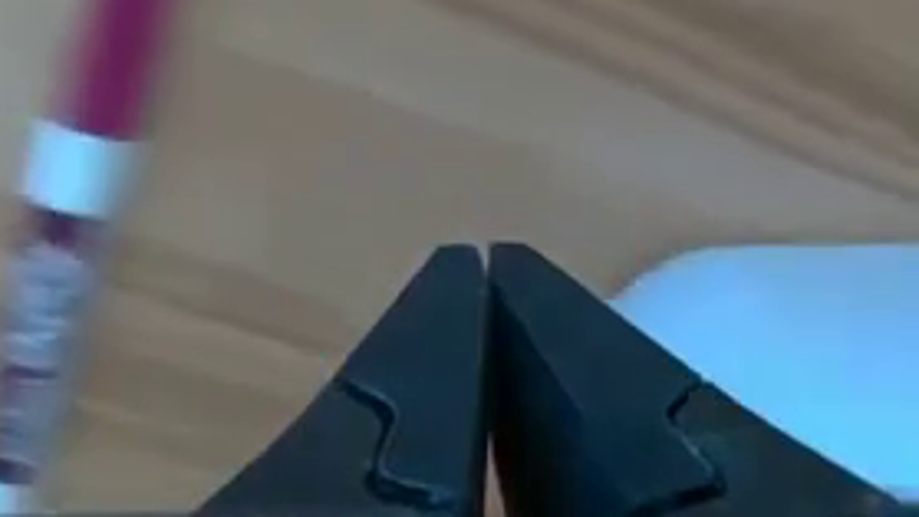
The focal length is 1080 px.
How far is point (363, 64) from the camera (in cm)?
16.5
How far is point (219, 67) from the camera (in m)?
0.17
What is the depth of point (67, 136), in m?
0.17
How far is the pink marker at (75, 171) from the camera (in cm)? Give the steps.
Real size ≈ 1.6 cm
Edge pixels: (28, 158), (126, 185)
Size in the image = √((126 − 28)² + (185 − 158)²) = 102 px
Depth = focal length × real size ÷ size in the image = 1080 × 1.6 ÷ 102 = 16.9 cm
